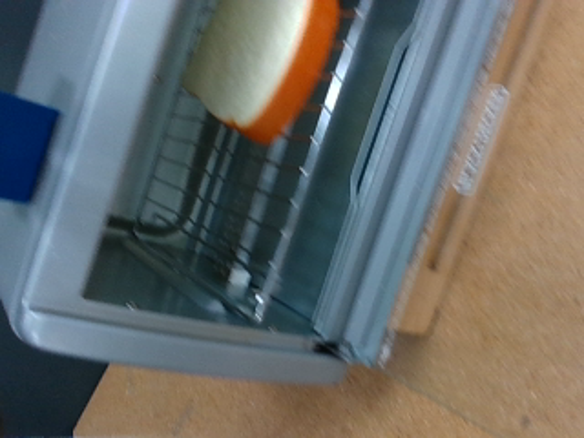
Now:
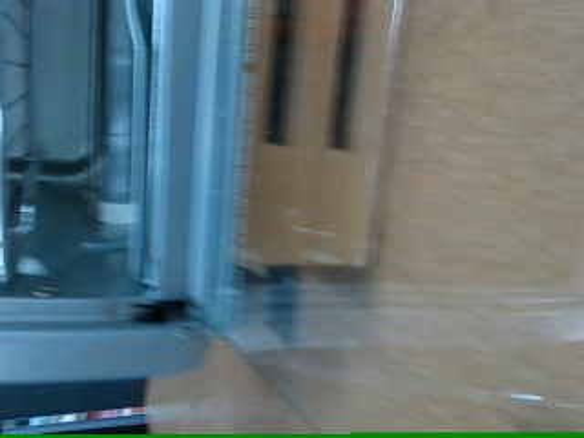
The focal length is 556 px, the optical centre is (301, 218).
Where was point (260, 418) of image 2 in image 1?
[281, 436]
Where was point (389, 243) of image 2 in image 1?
[441, 323]
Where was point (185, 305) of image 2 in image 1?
[339, 346]
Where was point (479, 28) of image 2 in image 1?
[519, 225]
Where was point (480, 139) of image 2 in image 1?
[516, 280]
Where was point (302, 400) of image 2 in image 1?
[338, 420]
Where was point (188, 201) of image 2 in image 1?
[354, 286]
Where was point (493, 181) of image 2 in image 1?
[522, 302]
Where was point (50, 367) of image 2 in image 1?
[276, 374]
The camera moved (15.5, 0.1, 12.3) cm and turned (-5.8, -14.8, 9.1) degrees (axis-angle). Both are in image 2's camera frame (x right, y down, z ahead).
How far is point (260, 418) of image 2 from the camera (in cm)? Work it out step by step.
Same point in image 1: (281, 436)
Lens distortion: small
With the camera's turn undone = (281, 436) rotated by (5.8, 14.8, -9.1) degrees = (455, 368)
Parallax in x = 455 - 260 = 195 px
Pixels from centre = 455 - 301 = 154 px
Depth = (focal length × move right - pixels from centre × move ahead) / parallax = (556 × 15.5 - 154 × 12.3) / 195 = (8618 - 1894.2) / 195 = 6723.8 / 195 = 34.5 cm
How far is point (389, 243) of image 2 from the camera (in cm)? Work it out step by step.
Same point in image 1: (441, 323)
Lens distortion: small
With the camera's turn undone = (441, 323) rotated by (5.8, 14.8, -9.1) degrees = (617, 236)
Parallax in x = 617 - 389 = 228 px
Pixels from centre = 617 - 301 = 316 px
Depth = (focal length × move right - pixels from centre × move ahead) / parallax = (556 × 15.5 - 316 × 12.3) / 228 = (8618 - 3886.8) / 228 = 4731.2 / 228 = 20.8 cm
